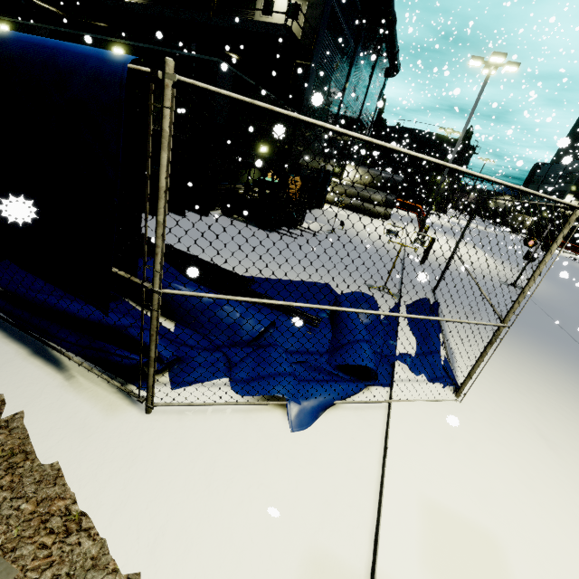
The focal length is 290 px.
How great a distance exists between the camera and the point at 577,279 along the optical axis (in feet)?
72.0

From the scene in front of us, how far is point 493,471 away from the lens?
3.42 metres

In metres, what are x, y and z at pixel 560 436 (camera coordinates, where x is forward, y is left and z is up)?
(4.31, -4.04, -2.19)

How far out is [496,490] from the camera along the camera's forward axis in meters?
3.19

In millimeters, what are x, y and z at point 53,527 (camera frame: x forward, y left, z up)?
(2125, 1730, -1750)

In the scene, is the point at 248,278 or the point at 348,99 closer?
the point at 248,278

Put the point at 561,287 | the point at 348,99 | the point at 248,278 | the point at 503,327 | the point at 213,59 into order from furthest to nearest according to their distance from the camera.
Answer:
the point at 348,99 > the point at 561,287 > the point at 213,59 > the point at 248,278 > the point at 503,327

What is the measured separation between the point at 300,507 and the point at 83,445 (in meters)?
2.11

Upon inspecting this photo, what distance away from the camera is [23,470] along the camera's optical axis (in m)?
2.40

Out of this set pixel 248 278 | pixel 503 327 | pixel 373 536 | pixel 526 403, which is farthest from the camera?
pixel 248 278

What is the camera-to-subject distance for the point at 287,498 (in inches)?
108

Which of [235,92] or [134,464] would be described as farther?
[235,92]

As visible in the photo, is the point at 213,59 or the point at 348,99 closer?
the point at 213,59

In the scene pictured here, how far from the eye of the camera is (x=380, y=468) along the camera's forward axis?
3.26 meters

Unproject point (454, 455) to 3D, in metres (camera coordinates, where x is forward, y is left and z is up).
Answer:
(3.49, -1.99, -2.00)

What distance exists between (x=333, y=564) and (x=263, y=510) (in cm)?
68

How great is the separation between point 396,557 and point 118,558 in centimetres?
215

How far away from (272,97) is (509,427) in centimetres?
1474

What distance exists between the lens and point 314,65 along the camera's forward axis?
16062mm

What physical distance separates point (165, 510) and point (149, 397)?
1.05 meters

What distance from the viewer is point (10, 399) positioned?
9.62ft

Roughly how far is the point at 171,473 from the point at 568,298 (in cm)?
1940

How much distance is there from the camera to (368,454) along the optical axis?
3379 mm
